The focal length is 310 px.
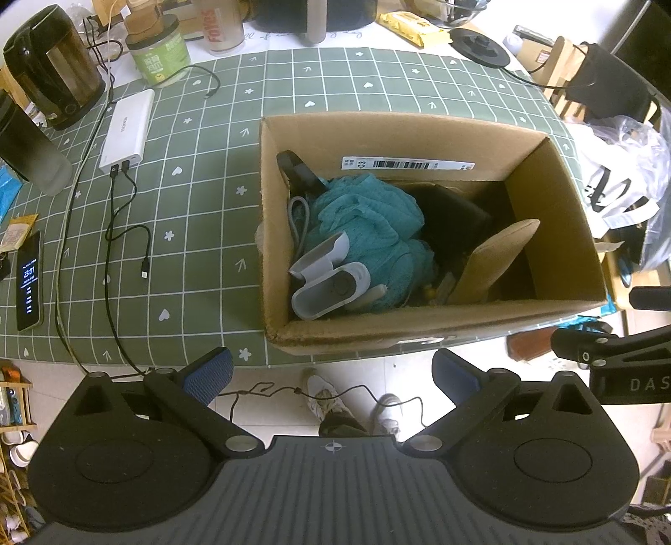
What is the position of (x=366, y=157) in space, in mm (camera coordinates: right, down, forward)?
(29, -106, 258)

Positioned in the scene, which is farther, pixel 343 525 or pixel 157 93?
pixel 157 93

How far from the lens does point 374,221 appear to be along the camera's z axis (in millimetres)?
237

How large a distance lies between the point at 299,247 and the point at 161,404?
0.20m

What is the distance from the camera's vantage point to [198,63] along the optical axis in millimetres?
450

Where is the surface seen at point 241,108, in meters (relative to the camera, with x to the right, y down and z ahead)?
(-0.140, -0.263, 0.414)

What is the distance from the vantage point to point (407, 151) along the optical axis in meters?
0.25

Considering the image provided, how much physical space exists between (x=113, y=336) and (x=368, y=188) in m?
0.35

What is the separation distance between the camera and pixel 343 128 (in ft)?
0.74

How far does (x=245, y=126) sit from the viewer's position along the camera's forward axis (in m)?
0.41

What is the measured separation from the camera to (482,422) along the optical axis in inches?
2.56

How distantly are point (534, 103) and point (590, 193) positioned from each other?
341mm

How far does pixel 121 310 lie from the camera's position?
32.8 cm

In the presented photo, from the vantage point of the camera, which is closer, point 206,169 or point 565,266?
point 565,266

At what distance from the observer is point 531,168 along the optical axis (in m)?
0.25

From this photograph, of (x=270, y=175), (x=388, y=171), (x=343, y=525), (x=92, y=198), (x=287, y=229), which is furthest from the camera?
(x=92, y=198)

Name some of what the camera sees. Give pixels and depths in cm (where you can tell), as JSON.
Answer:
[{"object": "dark kettle", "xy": [54, 63]}, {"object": "grey soft case", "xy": [331, 281], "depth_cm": 21.1}, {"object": "tan cushion", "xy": [499, 256], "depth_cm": 22.7}, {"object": "white power bank", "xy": [128, 126], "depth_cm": 37.8}, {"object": "open cardboard box", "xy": [420, 331], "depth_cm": 17.7}, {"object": "teal knitted cloth", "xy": [369, 222], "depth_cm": 23.7}]

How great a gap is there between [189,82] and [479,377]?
59.5 cm
